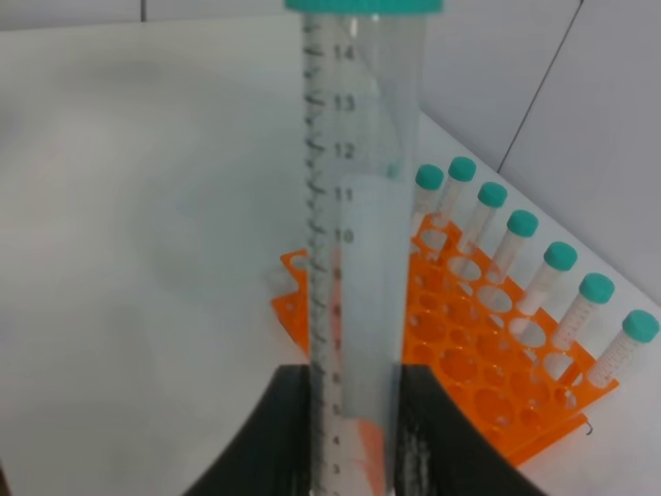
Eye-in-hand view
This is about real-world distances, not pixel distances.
Q: Say how far the spot at pixel (586,105) is from the spot at pixel (76,298).
A: about 0.499 metres
Q: From the camera's viewpoint, is the spot at pixel (128,17) closer in than the spot at pixel (8,100)?
A: no
Q: Tell me the distance from the camera to the spot at pixel (425,298).
A: about 0.506 metres
Q: How far from the camera would you say the spot at pixel (586,105) is?
A: about 0.626 metres
Q: What's the depth of the spot at pixel (76,298) in this frame?
A: about 0.465 metres
Q: From where this photo was taken, how far away is the spot at pixel (0,104)?
A: about 0.600 metres
Q: depth from camera for the spot at pixel (560,203)
A: about 0.682 metres
Q: The spot at pixel (128,17) from the spot at pixel (0,104), distance?
A: about 0.240 metres
